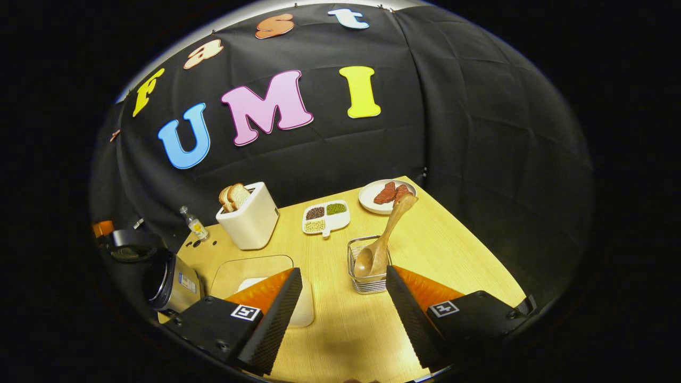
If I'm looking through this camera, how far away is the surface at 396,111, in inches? Looks like 27.8 inches.
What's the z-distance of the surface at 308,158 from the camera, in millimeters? I'd estimate 719 millimeters.
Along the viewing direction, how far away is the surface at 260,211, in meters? Around 0.510 meters.
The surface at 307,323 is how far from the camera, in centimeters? Approximately 23.4 centimeters.
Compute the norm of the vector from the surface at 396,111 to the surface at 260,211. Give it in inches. They're about 30.3 inches apart.
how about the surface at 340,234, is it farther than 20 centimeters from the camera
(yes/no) yes
